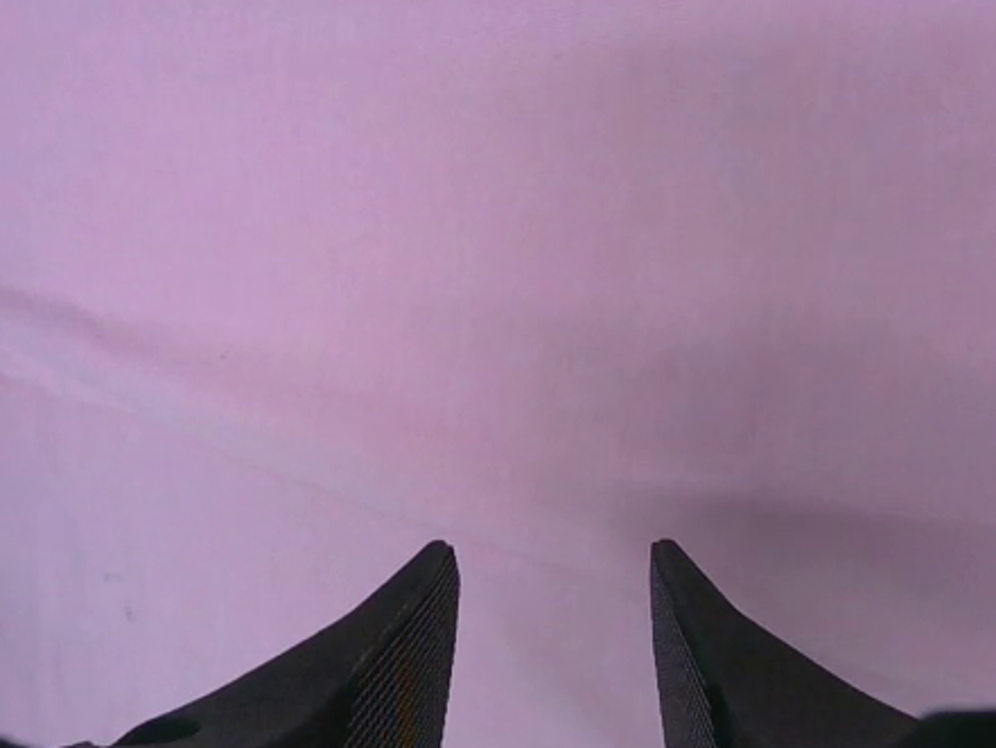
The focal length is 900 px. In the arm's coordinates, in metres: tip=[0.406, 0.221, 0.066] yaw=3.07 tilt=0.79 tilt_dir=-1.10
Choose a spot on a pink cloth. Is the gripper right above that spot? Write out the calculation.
Pink cloth: pixel (861, 270)
Spot straight below the gripper: (653, 497)
Error right in the image ≈ 0.040 m
Error up in the image ≈ 0.046 m
Image right, in the arm's axes = (cos(yaw), sin(yaw)) = (cos(3.07), sin(3.07)) = (-0.997, 0.072)
Image up, in the arm's axes = (-sin(yaw), cos(yaw)) = (-0.072, -0.997)
Move = error right × image right + error up × image up = 0.040 × (-0.997, 0.072) + 0.046 × (-0.072, -0.997) = (-0.043, -0.043) m
Goal = tip + move = (0.406, 0.221) + (-0.043, -0.043) = (0.363, 0.178) m
Length of the move = √((-0.043)² + (-0.043)²) = 0.061 m
Lined up (within 0.02 m)? 0.061 ≥ 0.02, so no
